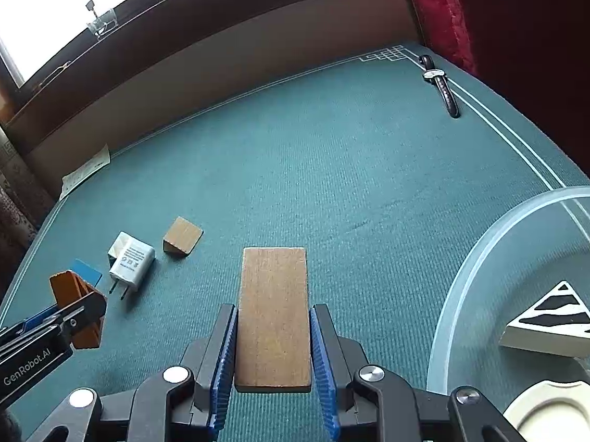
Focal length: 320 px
the flat brown wooden block est. width ... 0.026 m
the wristwatch z-depth ... 0.298 m
Distance (the wristwatch at (442, 85), the flat brown wooden block at (274, 317)) ... 0.324 m
